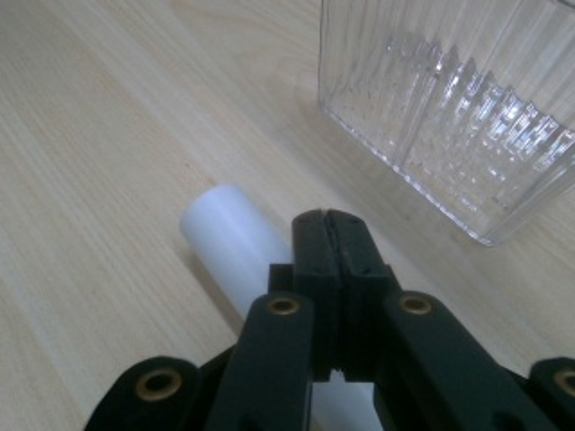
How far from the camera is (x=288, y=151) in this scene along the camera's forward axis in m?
0.165

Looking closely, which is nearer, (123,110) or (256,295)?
(256,295)

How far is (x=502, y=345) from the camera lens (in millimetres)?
129

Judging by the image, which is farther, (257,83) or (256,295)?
(257,83)

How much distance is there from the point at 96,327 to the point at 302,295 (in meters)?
0.087

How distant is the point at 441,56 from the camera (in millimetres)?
109

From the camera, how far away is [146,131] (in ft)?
0.552

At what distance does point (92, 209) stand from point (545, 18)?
0.152 metres

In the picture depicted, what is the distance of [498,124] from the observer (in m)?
0.108

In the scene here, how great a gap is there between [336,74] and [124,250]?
10.5cm

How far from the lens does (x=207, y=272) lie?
139mm

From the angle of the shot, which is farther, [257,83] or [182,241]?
[257,83]

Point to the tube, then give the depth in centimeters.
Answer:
(229, 223), 12.2 centimeters

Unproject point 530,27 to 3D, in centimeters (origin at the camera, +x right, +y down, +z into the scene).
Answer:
(5.4, -4.2, 8.6)

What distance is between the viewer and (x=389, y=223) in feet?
0.491

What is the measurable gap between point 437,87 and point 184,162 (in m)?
0.100

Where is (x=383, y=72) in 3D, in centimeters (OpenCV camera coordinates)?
(3.3, -4.8, 13.2)

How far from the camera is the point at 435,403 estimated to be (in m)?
0.051
